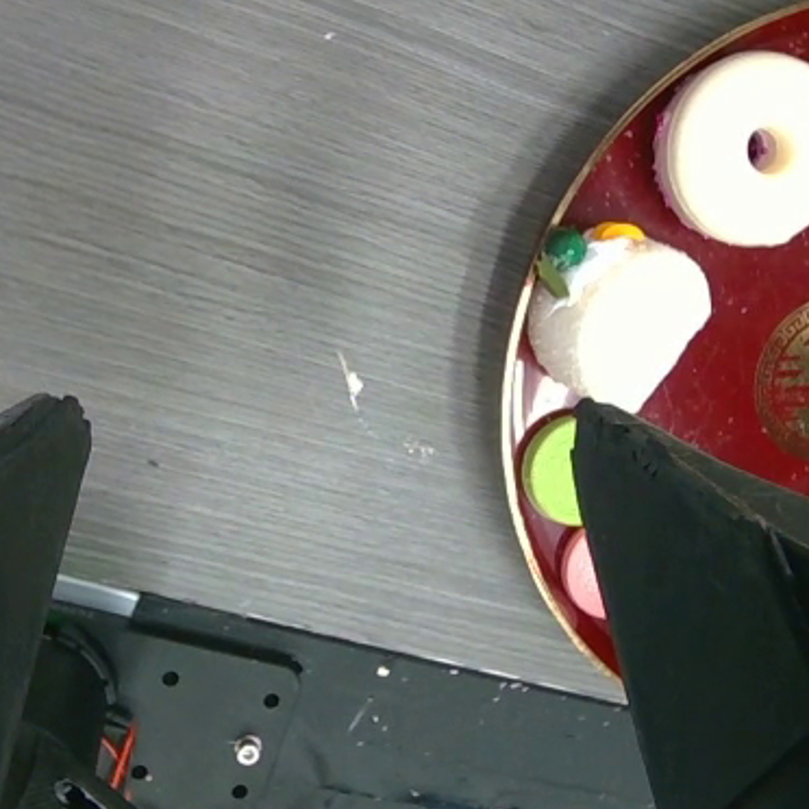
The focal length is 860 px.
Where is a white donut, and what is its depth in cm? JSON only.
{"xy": [773, 96], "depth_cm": 29.6}
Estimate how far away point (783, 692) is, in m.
0.081
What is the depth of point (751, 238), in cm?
30.6
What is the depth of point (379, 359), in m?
0.322
